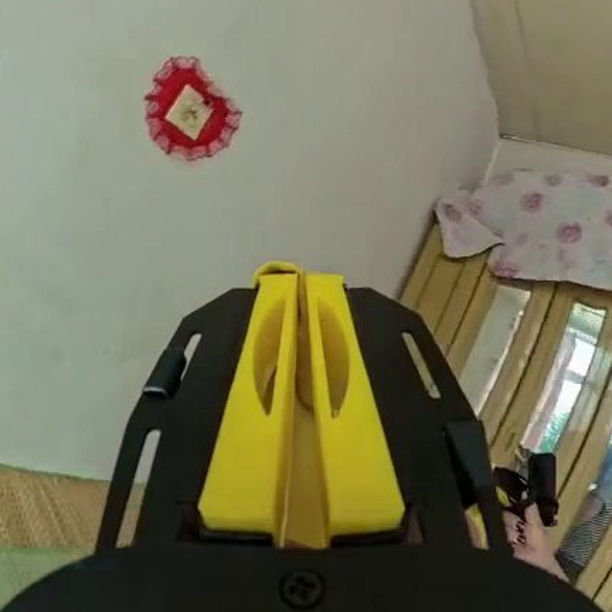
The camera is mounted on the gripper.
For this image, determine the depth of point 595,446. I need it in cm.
219.0 centimetres, roughly.
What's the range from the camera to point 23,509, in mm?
Its depth is about 1004 millimetres.
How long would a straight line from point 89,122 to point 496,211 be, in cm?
Estimated: 279.2 centimetres.
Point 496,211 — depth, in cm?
Around 280.9 centimetres.
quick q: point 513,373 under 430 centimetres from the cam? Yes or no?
Yes
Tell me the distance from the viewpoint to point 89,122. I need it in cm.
About 94.0 centimetres.
